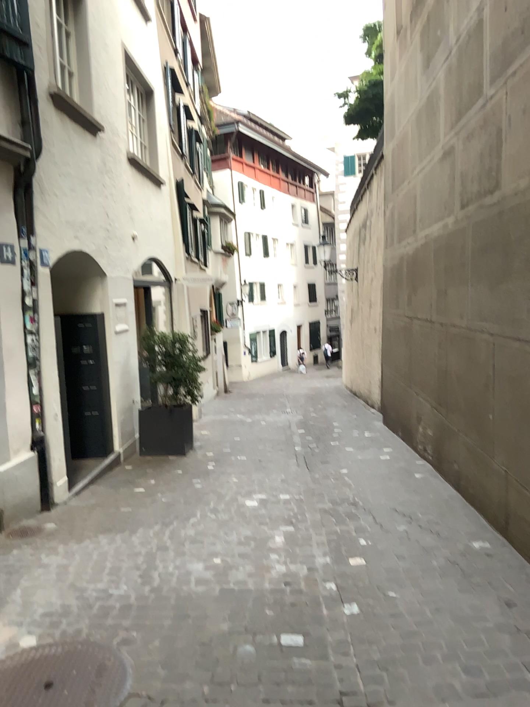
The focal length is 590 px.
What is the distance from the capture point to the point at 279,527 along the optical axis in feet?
14.7

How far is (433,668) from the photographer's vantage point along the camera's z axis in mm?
2572

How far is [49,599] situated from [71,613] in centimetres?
25

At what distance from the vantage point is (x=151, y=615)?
3125 mm

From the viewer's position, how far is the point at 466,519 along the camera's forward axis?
14.5ft

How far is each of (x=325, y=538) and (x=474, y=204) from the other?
2.70 metres

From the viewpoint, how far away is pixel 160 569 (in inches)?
147

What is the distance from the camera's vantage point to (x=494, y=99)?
3979 millimetres

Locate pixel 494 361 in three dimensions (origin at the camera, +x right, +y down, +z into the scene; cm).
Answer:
(161, 7, 415)

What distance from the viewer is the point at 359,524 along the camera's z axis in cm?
447

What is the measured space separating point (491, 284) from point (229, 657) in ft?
9.66

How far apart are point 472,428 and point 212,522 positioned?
2.17 metres

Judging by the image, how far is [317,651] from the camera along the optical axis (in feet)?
9.04

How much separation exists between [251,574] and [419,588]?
101 centimetres

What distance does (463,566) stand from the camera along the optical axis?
11.8 feet

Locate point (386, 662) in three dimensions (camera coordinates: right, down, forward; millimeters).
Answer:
(539, 1395, 2639)

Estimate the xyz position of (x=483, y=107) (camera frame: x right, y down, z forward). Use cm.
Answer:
(154, -173, 419)
